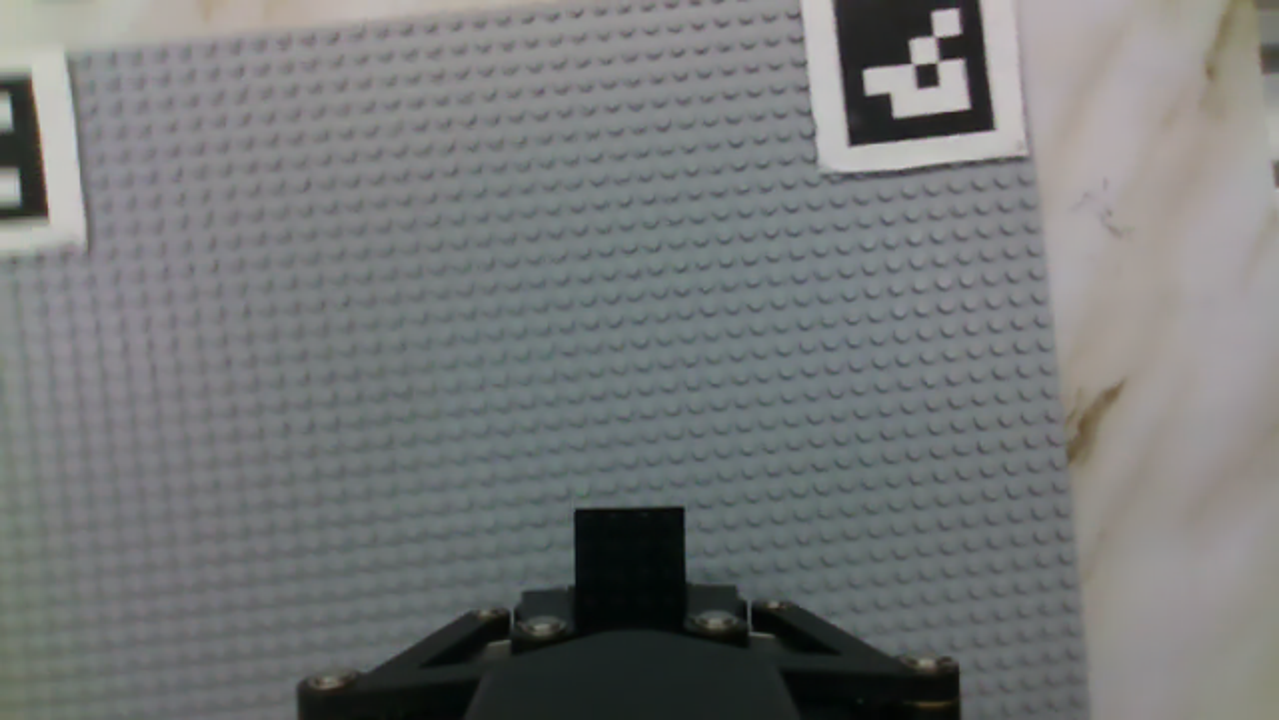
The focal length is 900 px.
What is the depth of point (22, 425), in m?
0.291
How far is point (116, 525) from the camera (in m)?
0.292
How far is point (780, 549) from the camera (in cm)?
30.3
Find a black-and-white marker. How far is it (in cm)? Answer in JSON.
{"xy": [912, 59], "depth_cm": 30.4}
